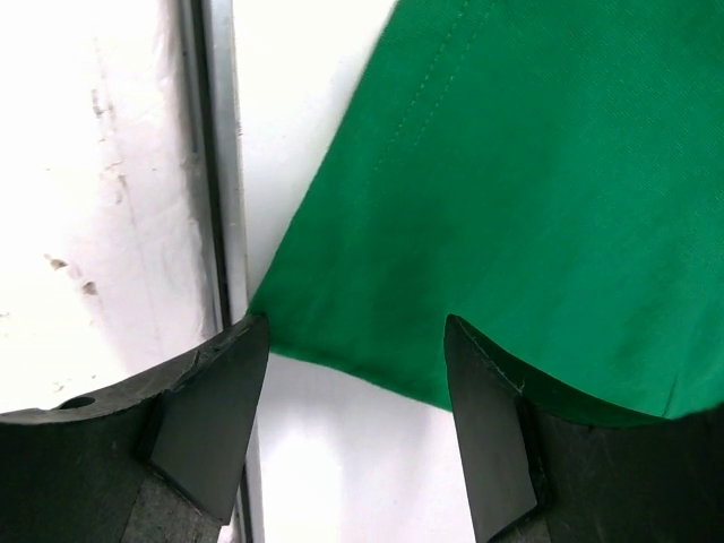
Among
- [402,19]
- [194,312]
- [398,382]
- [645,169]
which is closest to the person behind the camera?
[402,19]

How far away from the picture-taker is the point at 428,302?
15.5 centimetres

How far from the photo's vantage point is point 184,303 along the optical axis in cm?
14.9

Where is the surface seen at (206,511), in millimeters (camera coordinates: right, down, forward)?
(-35, 51, 93)

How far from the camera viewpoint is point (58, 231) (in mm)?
132

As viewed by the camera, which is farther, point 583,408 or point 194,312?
point 194,312

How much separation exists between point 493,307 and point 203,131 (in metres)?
0.109

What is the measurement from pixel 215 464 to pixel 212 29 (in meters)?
0.103

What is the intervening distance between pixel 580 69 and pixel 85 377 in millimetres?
193

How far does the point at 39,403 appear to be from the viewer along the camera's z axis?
172mm

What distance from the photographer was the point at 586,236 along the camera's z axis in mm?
142

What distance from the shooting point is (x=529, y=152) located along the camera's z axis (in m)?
0.127

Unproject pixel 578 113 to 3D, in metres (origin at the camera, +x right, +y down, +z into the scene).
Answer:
(0.057, -0.043, 0.121)

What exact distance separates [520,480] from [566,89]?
0.098 metres

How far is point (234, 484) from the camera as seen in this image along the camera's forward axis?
0.112 m

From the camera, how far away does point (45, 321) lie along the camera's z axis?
15.1cm

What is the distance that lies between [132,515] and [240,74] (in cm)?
10.0

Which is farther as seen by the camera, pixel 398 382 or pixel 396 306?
pixel 398 382

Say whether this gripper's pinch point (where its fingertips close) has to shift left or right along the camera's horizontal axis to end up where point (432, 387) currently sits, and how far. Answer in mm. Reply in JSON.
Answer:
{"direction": "right", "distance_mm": 30}

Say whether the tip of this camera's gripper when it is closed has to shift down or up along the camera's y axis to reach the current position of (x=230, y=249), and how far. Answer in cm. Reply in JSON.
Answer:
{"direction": "up", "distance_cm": 2.5}

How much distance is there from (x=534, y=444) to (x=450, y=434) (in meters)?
0.141

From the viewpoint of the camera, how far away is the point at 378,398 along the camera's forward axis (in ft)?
0.601

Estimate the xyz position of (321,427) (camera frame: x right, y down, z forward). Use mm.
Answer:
(-21, 68, 192)

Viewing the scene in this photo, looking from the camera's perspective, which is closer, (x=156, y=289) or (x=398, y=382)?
(x=156, y=289)

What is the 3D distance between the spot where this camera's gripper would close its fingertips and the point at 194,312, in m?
0.055

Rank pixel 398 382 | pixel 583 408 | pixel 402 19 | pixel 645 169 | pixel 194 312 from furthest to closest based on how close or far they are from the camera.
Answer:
pixel 398 382
pixel 194 312
pixel 645 169
pixel 402 19
pixel 583 408

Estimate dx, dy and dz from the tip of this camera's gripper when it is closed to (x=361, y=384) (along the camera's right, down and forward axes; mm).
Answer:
(1, 28, 29)
